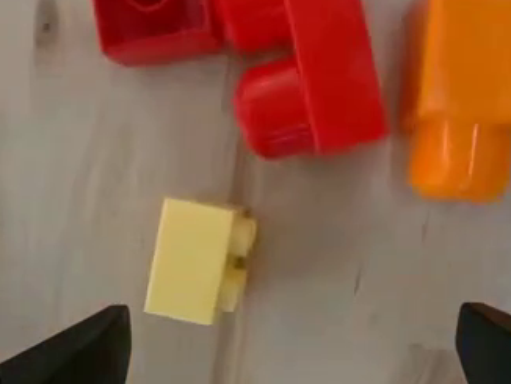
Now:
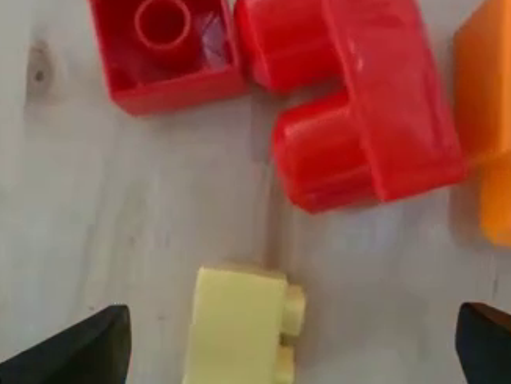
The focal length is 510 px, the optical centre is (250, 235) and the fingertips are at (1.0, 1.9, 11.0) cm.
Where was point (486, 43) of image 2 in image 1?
[422, 19]
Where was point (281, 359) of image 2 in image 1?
[231, 276]
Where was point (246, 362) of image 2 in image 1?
[197, 274]
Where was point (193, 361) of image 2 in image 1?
[157, 272]
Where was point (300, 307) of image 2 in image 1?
[248, 234]
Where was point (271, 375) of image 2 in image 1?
[217, 285]
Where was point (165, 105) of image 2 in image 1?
[148, 59]
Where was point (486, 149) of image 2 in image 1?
[413, 113]
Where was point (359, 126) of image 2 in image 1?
[303, 88]
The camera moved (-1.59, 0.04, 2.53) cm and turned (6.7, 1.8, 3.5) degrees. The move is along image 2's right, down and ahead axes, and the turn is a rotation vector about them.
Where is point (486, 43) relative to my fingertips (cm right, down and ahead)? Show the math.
In image 1: (422, 19)
Lens distortion: small
Corrected for the turn = (422, 19) rotated by (-6.7, -1.8, -3.5) degrees = (387, 79)
Shift in x = 387 - 486 = -99 px
Pixels from centre = 387 - 250 = 137 px
Depth = (focal length * move right - pixels from centre * move ahead) / shift = (510 * (-1.59) - 137 * 2.53) / (-99) = (-810.9 - 346.61) / (-99) = -1157.51 / (-99) = 11.7 cm
Right of the camera = (x - centre x) * depth / focal length = (486 - 250) * 11.7 / 510 = 5.4 cm
Down from the camera = (y - centre y) * depth / focal length = (43 - 235) * 11.7 / 510 = -4.4 cm
From the fingertips = (right, down, depth) - fingertips = (5.4, -4.4, 11.7) - (1.0, 1.9, 11.0) = (4.4, -6.3, 0.7) cm
Would closing now pinch that exact spot? no
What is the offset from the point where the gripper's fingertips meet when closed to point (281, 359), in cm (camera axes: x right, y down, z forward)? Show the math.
In image 1: (231, 276)
Lens distortion: small
Corrected for the turn = (231, 276) rotated by (-6.7, -1.8, -3.5) degrees = (219, 339)
Shift in x = 219 - 281 = -62 px
Pixels from centre = 219 - 250 = -31 px
Depth = (focal length * move right - pixels from centre * move ahead) / shift = (510 * (-1.59) - (-31) * 2.53) / (-62) = (-810.9 - (-78.43)) / (-62) = -732.47 / (-62) = 11.8 cm
Right of the camera = (x - centre x) * depth / focal length = (281 - 250) * 11.8 / 510 = 0.7 cm
Down from the camera = (y - centre y) * depth / focal length = (359 - 235) * 11.8 / 510 = 2.9 cm
From the fingertips = (right, down, depth) - fingertips = (0.7, 2.9, 11.8) - (1.0, 1.9, 11.0) = (-0.3, 1.0, 0.8) cm
Would closing now pinch that exact spot? maybe
